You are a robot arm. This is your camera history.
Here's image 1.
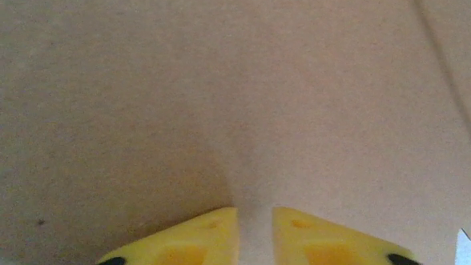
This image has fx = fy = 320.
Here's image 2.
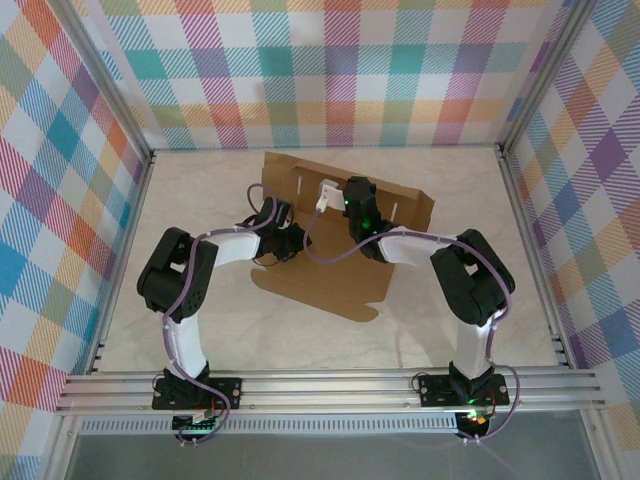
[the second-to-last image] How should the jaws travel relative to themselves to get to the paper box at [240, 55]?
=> 0.4 centimeters left, 4.5 centimeters up, 1.9 centimeters forward
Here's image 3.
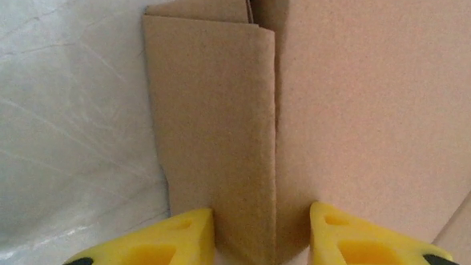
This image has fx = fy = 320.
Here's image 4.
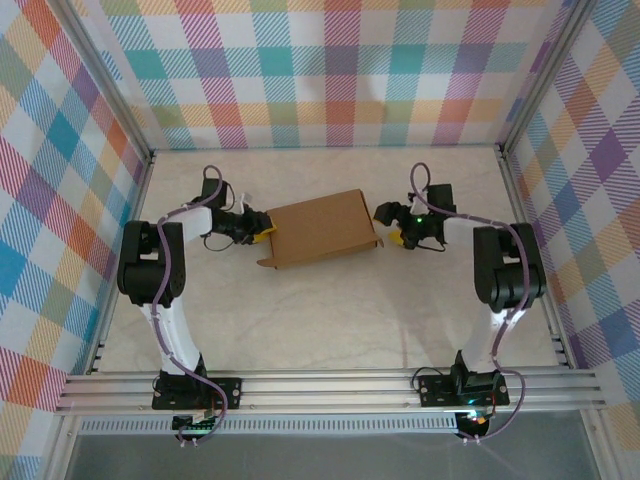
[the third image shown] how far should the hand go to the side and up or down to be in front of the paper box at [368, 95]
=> 3.4 centimeters right, 3.3 centimeters up
